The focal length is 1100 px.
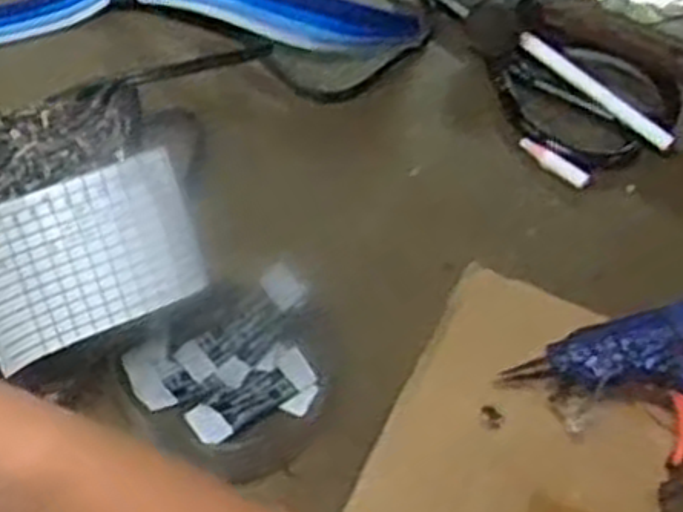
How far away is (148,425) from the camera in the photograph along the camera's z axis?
48.4 centimetres

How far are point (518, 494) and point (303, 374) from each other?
0.359ft

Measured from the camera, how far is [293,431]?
49.7cm

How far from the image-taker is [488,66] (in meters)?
0.679

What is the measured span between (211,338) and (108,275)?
85mm

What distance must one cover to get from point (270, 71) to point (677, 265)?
0.246 meters

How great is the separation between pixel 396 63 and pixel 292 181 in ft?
0.358

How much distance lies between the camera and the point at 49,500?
1.056 feet

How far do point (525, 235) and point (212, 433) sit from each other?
223mm

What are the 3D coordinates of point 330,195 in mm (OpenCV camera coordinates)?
(-6, -33, 611)

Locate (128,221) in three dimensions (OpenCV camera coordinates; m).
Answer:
(-0.085, -0.014, 0.433)

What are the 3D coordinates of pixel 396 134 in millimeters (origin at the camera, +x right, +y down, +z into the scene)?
(31, -70, 647)

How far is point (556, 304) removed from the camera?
0.561 meters

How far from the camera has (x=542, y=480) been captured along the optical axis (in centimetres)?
50.0

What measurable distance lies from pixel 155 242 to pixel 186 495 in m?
0.132

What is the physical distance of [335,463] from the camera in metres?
0.489

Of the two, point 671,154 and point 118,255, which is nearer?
point 118,255

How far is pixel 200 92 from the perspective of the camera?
2.028 feet

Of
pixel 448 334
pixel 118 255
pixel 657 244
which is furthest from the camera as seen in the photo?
pixel 657 244

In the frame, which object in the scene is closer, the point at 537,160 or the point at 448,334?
the point at 448,334

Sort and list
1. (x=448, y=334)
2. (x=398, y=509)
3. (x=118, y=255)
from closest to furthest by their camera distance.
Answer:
1. (x=118, y=255)
2. (x=398, y=509)
3. (x=448, y=334)

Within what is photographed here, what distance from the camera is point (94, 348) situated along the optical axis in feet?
1.586
